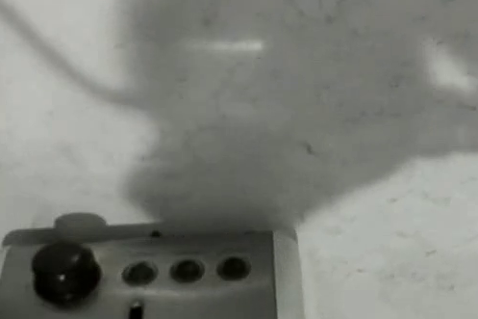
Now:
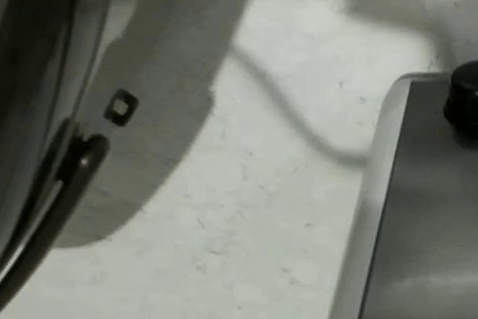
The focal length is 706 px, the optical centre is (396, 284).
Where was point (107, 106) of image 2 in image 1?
out of view
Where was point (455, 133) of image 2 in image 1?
[42, 303]
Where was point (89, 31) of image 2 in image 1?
out of view
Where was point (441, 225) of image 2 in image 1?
out of view
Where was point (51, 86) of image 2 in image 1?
out of view
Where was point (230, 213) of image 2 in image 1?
out of view
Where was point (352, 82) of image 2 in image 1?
out of view
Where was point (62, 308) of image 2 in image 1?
out of view
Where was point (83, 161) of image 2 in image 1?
out of view
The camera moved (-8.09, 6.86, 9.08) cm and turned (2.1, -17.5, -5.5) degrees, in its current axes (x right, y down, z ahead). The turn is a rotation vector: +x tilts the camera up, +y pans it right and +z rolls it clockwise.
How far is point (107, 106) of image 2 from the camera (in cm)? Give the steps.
In image 1: out of view, so can't triangulate
Depth ≈ 30.4 cm
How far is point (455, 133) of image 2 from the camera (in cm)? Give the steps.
In image 1: (42, 303)
Lens distortion: small
Corrected for the turn = (42, 303) rotated by (-2.1, 17.5, 5.5) degrees = (281, 305)
Parallax in x = 281 − 455 = -174 px
Pixels from centre = 281 − 396 = -115 px
Depth = (focal length × move right − pixels from centre × move ahead) / parallax = (706 × (-8.09) − (-115) × 9.08) / (-174) = (-5711.54 − (-1044.2)) / (-174) = -4667.34 / (-174) = 26.8 cm
